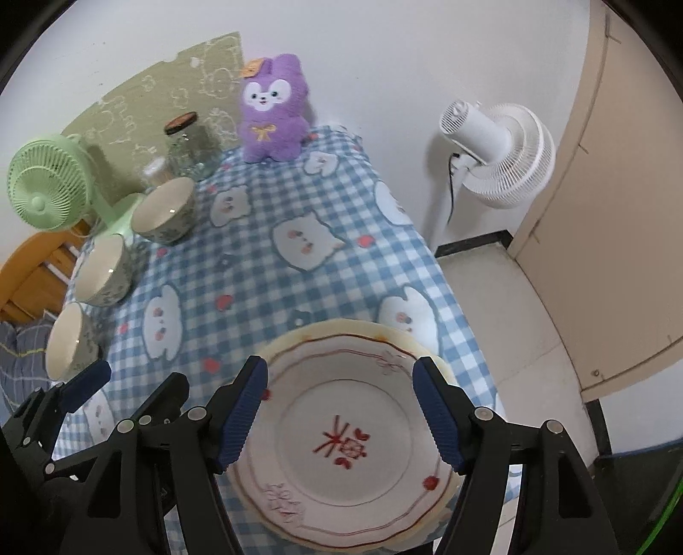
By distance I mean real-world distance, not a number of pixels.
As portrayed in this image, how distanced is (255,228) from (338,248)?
5.15 inches

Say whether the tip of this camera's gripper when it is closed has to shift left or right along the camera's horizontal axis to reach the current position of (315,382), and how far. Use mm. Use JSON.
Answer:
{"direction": "left", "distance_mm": 22}

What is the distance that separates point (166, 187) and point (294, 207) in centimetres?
23.4

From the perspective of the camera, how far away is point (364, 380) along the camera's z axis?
21.6 cm

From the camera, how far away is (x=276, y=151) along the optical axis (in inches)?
16.77

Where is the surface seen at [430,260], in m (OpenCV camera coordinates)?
(0.113, -0.041, 0.310)

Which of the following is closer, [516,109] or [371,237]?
[371,237]

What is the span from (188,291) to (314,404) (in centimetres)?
23.0

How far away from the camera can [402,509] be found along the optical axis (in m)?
0.151

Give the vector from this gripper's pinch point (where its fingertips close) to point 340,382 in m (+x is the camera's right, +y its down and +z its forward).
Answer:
(0.000, 0.041, 0.089)

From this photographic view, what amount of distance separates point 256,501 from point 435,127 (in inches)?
32.22

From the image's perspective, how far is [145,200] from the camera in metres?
0.336

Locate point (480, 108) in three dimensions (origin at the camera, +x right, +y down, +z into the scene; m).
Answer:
(0.309, -0.403, 0.406)

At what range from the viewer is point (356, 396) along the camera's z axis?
0.213m

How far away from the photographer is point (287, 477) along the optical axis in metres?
0.178

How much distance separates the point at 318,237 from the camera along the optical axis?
1.116 feet

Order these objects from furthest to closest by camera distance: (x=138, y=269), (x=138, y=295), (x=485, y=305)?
(x=485, y=305)
(x=138, y=269)
(x=138, y=295)

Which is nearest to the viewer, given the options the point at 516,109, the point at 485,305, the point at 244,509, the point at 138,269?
the point at 244,509

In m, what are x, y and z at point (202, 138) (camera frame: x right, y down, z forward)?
(-0.263, -0.298, 0.390)

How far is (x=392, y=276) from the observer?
30.2 cm

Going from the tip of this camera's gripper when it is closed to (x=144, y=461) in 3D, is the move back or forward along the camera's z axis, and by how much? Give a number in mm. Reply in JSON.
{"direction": "back", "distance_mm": 68}

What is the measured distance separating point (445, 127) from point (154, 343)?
660mm

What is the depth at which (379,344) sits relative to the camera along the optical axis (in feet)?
0.690

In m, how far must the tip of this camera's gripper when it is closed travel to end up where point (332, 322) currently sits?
0.103

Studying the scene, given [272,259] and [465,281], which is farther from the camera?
[465,281]

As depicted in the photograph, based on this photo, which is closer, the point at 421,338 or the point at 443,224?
the point at 421,338

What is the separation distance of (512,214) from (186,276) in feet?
4.279
